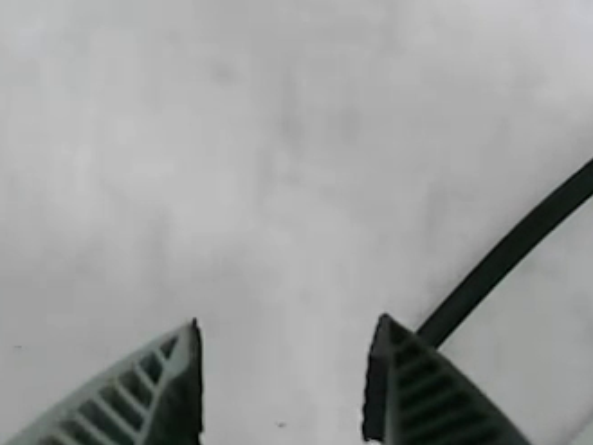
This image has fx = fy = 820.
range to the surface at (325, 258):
150 millimeters
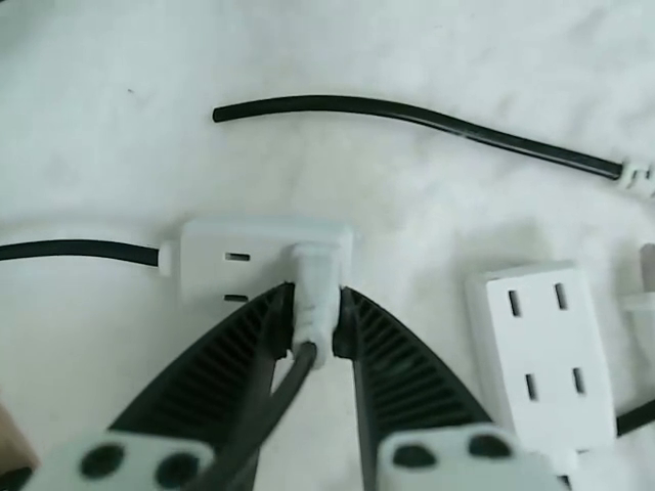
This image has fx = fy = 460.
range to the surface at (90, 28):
159 millimeters
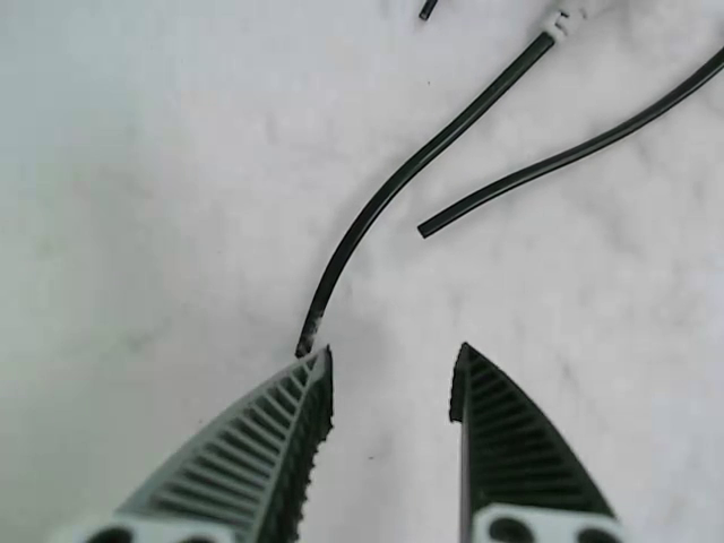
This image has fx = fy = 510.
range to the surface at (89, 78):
163 millimeters
